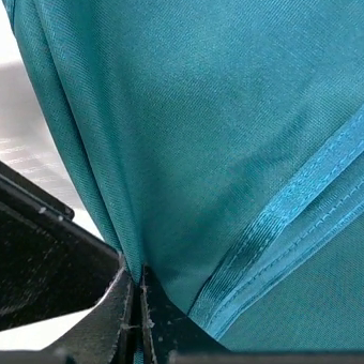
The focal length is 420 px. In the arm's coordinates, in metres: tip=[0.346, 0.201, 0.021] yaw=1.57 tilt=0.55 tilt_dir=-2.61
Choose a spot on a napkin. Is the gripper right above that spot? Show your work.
Napkin: pixel (261, 103)
Going straight down, the gripper lands at: (137, 277)
Gap right in the picture: about 0.037 m
Gap up in the picture: about 0.060 m
Picture right, in the arm's axes = (cos(yaw), sin(yaw)) = (cos(1.57), sin(1.57)) = (0.001, 1.000)
Picture up, in the arm's axes = (-sin(yaw), cos(yaw)) = (-1.000, 0.001)
Move = gap right * picture right + gap up * picture up = 0.037 * (0.001, 1.000) + 0.060 * (-1.000, 0.001) = (-0.060, 0.037) m
Goal = tip + move = (0.346, 0.201) + (-0.060, 0.037) = (0.286, 0.238) m
Length of the move = sqrt((-0.060)^2 + 0.037^2) = 0.070 m
Lined up (within 0.02 m)? 0.070 >= 0.02, so no
